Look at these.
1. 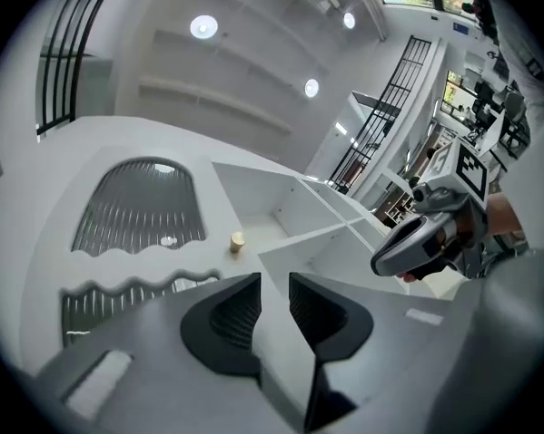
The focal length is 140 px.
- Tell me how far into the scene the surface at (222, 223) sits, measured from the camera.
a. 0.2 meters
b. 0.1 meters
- a
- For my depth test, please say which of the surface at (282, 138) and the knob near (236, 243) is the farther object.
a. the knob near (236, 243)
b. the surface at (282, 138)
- b
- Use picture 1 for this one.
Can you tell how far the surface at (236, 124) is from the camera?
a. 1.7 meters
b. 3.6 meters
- b
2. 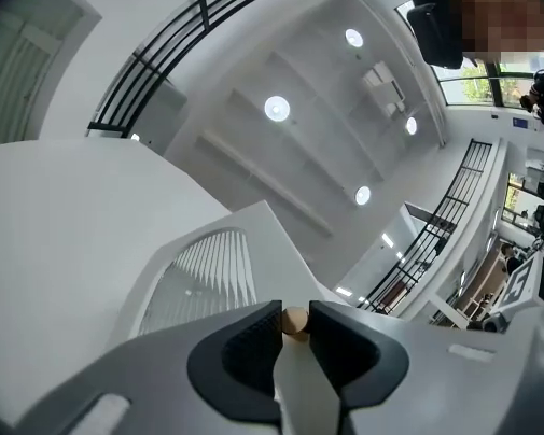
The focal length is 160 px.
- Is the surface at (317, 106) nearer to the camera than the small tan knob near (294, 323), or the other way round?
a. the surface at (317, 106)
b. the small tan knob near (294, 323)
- b
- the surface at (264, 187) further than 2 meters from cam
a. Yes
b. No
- a
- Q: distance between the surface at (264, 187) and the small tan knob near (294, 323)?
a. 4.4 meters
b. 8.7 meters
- a
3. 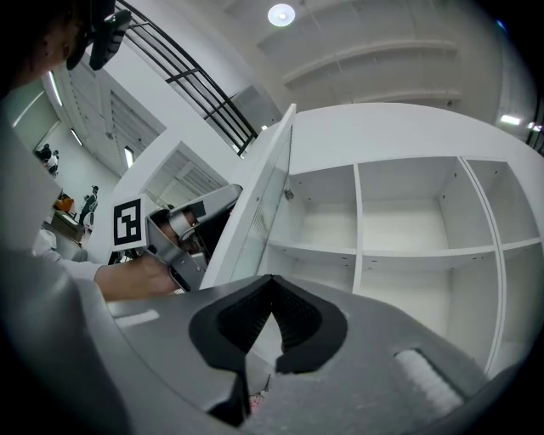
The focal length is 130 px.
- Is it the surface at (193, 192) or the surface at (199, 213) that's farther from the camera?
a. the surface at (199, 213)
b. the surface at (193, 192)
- b
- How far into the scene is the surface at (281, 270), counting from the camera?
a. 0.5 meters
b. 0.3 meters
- a
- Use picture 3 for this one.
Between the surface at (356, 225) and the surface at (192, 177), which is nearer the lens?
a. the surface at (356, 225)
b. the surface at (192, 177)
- a
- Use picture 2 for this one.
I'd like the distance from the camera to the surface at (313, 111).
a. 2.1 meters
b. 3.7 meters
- b
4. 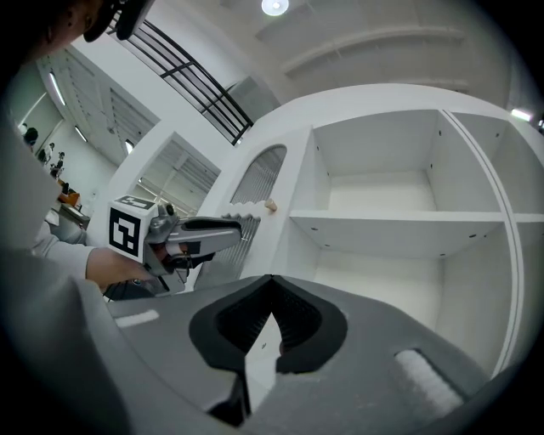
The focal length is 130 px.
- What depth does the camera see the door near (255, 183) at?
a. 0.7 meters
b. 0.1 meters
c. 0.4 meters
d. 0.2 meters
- c
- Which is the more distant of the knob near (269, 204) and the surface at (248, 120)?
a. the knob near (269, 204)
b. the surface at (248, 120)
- b
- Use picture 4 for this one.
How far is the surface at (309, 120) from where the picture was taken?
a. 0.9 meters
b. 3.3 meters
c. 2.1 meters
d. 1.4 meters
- a
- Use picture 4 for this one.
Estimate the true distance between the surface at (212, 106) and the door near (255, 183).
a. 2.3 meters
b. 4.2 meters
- a
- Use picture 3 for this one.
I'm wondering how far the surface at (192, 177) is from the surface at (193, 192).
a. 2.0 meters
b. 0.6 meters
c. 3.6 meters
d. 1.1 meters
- b
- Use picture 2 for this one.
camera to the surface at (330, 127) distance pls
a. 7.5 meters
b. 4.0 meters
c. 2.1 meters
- b
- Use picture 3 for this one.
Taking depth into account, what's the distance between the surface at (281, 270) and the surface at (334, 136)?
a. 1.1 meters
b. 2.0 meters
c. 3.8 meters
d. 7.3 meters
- a
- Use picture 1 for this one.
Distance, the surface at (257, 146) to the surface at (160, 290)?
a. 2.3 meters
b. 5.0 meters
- b
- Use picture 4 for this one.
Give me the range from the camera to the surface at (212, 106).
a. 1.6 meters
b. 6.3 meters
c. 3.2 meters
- a
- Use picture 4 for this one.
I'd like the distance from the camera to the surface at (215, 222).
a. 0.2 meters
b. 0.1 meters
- a
